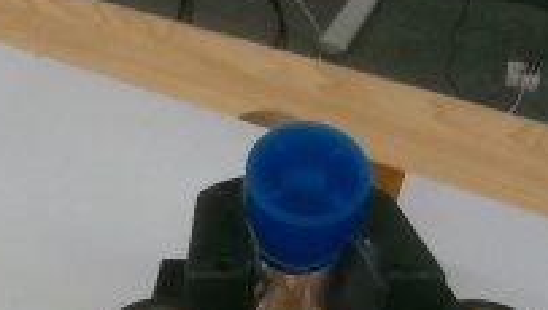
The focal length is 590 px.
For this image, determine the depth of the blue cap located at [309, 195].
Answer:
Close to 84 millimeters.
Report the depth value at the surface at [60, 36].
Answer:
I'd say 415 millimeters.
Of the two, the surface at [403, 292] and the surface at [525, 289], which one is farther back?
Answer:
I'd go with the surface at [525, 289].
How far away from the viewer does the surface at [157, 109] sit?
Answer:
That's 334 millimeters.
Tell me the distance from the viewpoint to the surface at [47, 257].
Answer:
258 millimeters or so.
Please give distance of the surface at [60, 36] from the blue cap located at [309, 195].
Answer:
About 377 millimeters.
